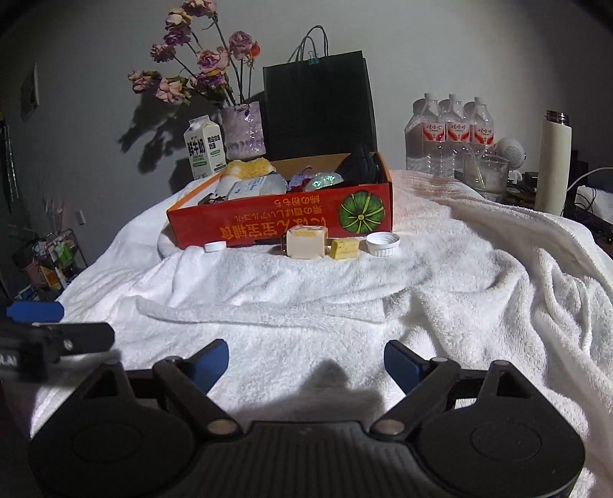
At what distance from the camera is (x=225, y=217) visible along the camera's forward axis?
1.212 ft

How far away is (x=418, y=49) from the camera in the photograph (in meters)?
0.478

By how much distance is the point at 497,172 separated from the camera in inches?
13.86

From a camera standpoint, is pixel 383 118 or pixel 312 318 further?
pixel 383 118

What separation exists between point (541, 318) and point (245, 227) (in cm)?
35.9

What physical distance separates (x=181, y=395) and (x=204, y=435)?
0.056ft

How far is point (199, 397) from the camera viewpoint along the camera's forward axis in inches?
2.60

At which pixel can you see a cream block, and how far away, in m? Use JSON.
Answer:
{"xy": [307, 241], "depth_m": 0.307}

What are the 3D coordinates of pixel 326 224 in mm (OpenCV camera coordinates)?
(23, -65, 354)

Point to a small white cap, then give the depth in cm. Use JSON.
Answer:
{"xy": [215, 247], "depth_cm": 35.3}

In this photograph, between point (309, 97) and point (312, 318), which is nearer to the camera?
point (312, 318)

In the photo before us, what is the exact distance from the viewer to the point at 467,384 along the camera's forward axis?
0.080 m

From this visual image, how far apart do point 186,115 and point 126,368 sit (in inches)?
33.15

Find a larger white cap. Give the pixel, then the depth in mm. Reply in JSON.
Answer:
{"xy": [382, 243], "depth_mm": 326}

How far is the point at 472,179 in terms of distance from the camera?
0.390 meters

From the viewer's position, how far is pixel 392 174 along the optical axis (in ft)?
1.625

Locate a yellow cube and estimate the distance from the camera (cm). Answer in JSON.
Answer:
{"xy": [345, 249], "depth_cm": 30.5}

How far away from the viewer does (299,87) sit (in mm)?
545

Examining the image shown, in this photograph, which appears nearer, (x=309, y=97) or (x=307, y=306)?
(x=307, y=306)

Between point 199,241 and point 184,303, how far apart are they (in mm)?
130

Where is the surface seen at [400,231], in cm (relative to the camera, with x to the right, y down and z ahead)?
(11.8, -5.7, 34.8)
